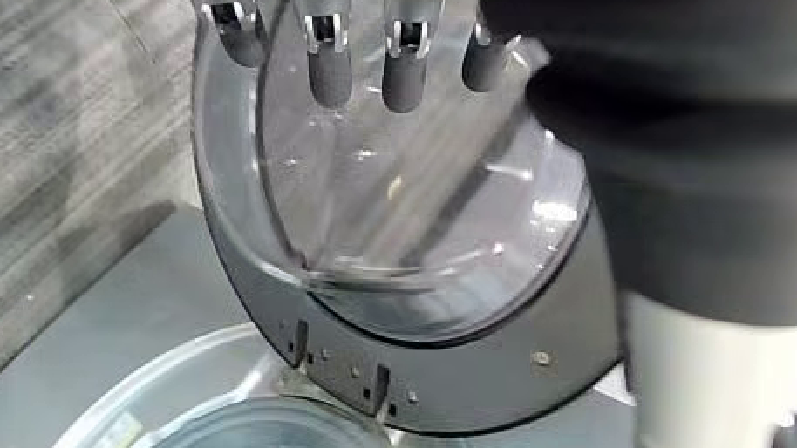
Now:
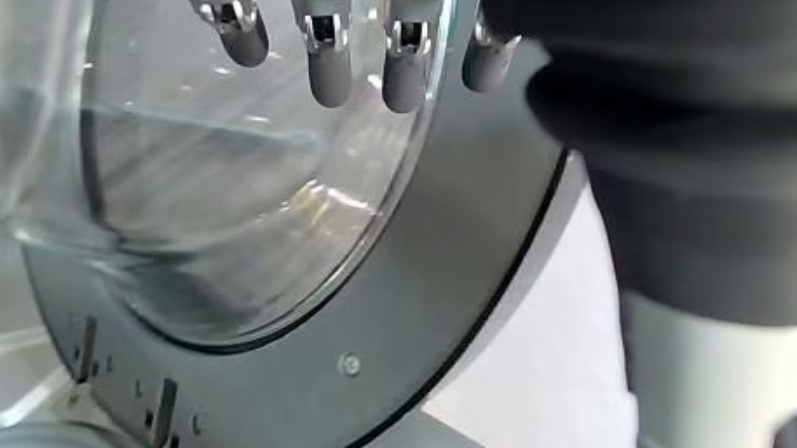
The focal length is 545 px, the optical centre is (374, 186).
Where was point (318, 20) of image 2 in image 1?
on the gripper
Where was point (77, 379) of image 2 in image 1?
[292, 365]
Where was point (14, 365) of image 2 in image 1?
[229, 355]
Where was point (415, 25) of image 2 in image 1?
on the gripper
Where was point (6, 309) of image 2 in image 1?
[207, 310]
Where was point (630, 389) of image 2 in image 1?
on the gripper
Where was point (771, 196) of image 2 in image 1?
on the gripper
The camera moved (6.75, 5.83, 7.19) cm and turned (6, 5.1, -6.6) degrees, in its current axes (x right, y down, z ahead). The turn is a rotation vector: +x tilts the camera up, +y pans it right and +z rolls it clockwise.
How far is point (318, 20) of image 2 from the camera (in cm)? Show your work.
In image 1: it moves with the camera, so can't triangulate
Estimated depth ≈ 14.9 cm
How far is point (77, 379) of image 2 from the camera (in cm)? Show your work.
In image 1: (292, 365)
Lens distortion: small
With the camera's turn undone = (292, 365) rotated by (-6, -5.1, 6.6) degrees = (212, 421)
Disparity in x = 212 - 77 = 135 px
Pixels from centre = 212 - 374 = -162 px
Depth = (focal length * move right - pixels from centre * move ahead) / disparity = (545 * 6.75 - (-162) * 7.19) / 135 = (3678.75 - (-1164.78)) / 135 = 4843.53 / 135 = 35.9 cm
